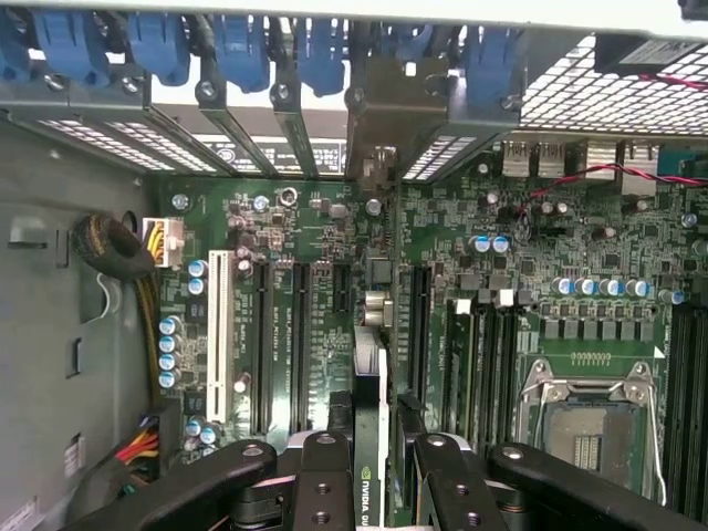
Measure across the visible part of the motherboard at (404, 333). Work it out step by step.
Physical size ≈ 27.1 cm
Edge pixels: (161, 346), (672, 319)
Size in pixels = √((672 − 161)² + (346 − 319)²) = 512 px
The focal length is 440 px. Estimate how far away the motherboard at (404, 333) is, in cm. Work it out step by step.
Distance = focal length × physical size ÷ size in pixels = 440 × 27.1 ÷ 512 = 23.3 cm
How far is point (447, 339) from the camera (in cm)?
23.1
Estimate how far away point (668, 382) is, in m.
0.23
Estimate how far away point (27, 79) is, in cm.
11.2
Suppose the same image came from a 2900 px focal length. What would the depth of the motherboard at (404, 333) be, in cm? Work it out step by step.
Distance = focal length × physical size ÷ size in pixels = 2900 × 27.1 ÷ 512 = 153.5 cm
